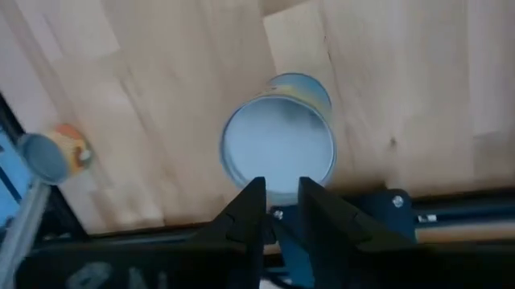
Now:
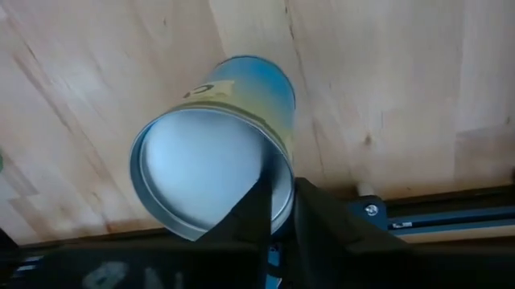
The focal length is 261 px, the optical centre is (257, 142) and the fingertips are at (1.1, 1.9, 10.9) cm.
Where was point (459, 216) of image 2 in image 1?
[480, 211]
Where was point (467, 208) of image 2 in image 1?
[488, 204]
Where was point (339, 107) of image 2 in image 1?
[368, 113]
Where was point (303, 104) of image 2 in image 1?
[338, 112]
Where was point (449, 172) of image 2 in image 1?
[468, 172]
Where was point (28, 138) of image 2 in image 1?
[115, 139]
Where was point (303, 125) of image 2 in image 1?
[338, 129]
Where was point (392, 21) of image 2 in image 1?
[410, 44]
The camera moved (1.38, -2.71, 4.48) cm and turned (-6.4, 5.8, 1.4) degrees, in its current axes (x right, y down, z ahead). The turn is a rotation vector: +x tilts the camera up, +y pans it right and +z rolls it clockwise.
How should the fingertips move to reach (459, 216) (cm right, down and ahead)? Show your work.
Match in image 1: (480, 211)
Lens distortion: small
With the camera's turn undone = (480, 211) rotated by (6.4, -5.8, -1.4) degrees = (435, 172)
Shift in y = 172 − 216 = -44 px
Pixels from centre = 172 − 142 = 30 px
Depth = (focal length × move down − pixels from centre × move ahead) / shift = (261 × (-2.71) − 30 × 4.48) / (-44) = (-707.31 − 134.4) / (-44) = -841.71 / (-44) = 19.1 cm
Right of the camera ≈ 15.0 cm
Down from the camera ≈ 5.5 cm
Offset = (right, down, depth) − fingertips = (15.0, 5.5, 19.1) − (1.1, 1.9, 10.9) = (13.9, 3.6, 8.2) cm
Between the fingers? no
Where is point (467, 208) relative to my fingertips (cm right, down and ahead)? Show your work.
Match in image 1: (488, 204)
Lens distortion: small
With the camera's turn undone = (488, 204) rotated by (6.4, -5.8, -1.4) degrees = (442, 166)
Shift in y = 166 − 208 = -42 px
Pixels from centre = 166 − 142 = 24 px
Depth = (focal length × move down − pixels from centre × move ahead) / shift = (261 × (-2.71) − 24 × 4.48) / (-42) = (-707.31 − 107.52) / (-42) = -814.83 / (-42) = 19.4 cm
Right of the camera ≈ 15.9 cm
Down from the camera ≈ 5.0 cm
Offset = (right, down, depth) − fingertips = (15.9, 5.0, 19.4) − (1.1, 1.9, 10.9) = (14.8, 3.1, 8.5) cm
Between the fingers? no
